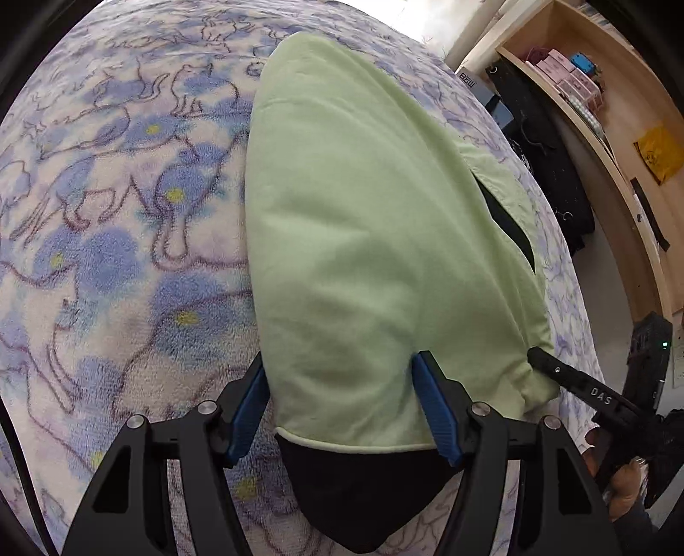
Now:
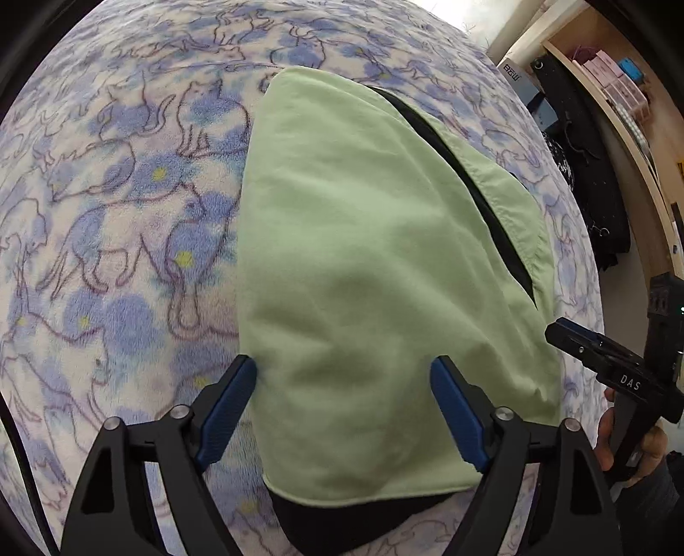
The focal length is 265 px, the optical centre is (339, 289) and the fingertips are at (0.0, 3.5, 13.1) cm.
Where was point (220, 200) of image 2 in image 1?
[213, 149]
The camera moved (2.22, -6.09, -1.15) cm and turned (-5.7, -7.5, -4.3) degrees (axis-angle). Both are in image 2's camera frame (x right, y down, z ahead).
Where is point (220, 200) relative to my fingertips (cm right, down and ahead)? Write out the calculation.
Match in image 1: (213, 149)
Lens distortion: too large to triangulate
Depth by eye: about 16.9 cm
Right of the camera: about -8.6 cm
Down from the camera: about -6.4 cm
From the fingertips = (right, down, depth) - fingertips = (-8.6, -6.4, 16.9) - (0.0, 3.5, 13.1) = (-8.6, -9.9, 3.8) cm
Between the fingers? no
